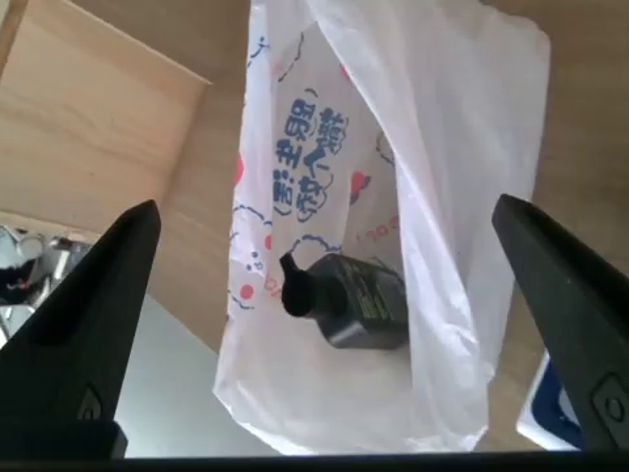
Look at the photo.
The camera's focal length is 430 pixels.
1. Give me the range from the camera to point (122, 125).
581 mm
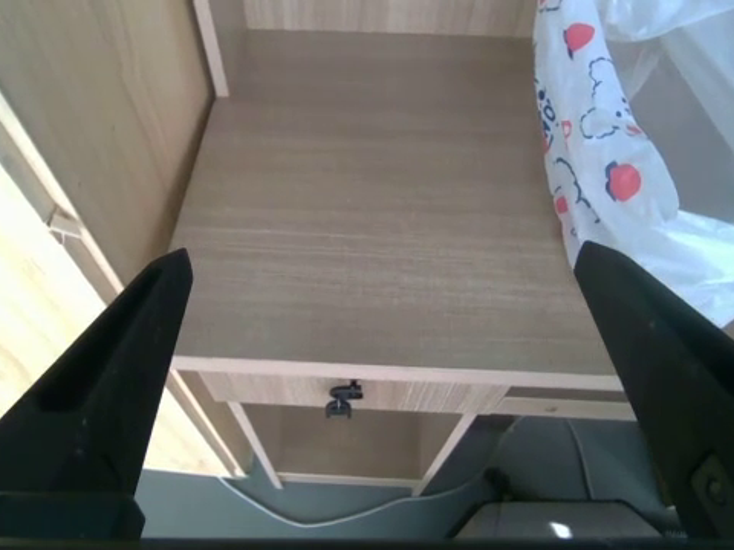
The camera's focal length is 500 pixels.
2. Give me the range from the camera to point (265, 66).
605 mm
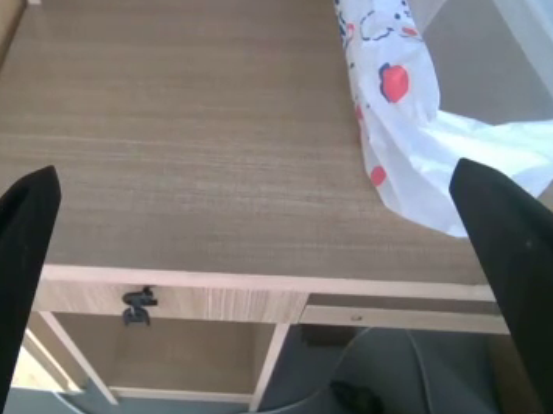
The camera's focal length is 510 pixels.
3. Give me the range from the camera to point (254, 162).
461 mm
